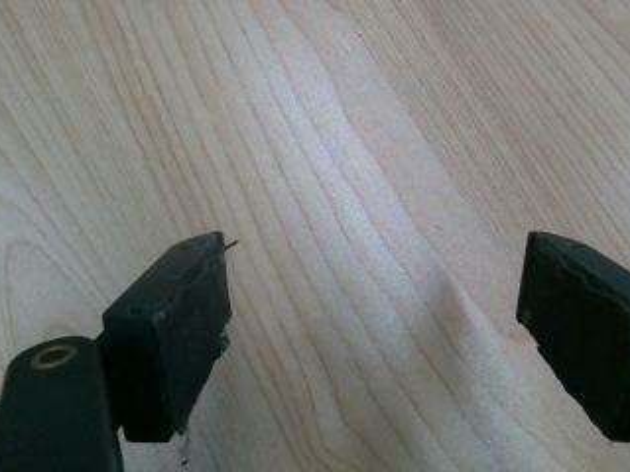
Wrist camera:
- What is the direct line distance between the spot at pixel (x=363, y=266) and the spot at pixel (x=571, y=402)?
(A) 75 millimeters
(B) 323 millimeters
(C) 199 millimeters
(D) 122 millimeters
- (A) 75 millimeters
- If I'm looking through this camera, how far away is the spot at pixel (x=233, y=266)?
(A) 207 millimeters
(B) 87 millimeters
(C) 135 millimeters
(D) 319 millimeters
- (C) 135 millimeters
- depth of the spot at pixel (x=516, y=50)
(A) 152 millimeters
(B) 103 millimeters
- (A) 152 millimeters
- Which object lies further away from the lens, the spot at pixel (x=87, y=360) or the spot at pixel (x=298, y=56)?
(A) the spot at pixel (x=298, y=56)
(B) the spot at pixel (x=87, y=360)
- (A) the spot at pixel (x=298, y=56)
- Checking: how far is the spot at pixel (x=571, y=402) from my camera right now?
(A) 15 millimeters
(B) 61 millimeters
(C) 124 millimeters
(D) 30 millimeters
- (C) 124 millimeters
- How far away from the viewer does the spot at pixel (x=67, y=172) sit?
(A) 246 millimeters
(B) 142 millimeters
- (B) 142 millimeters
